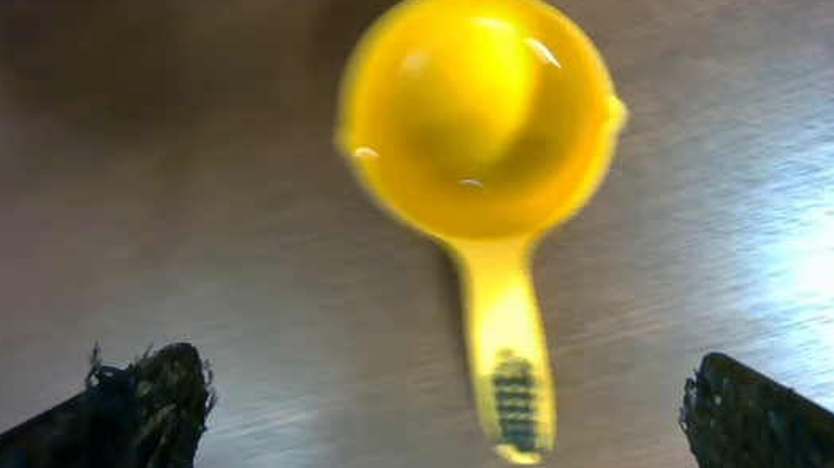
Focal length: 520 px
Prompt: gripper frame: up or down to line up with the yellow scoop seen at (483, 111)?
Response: up

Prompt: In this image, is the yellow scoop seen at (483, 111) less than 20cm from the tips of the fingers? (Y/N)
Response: Y

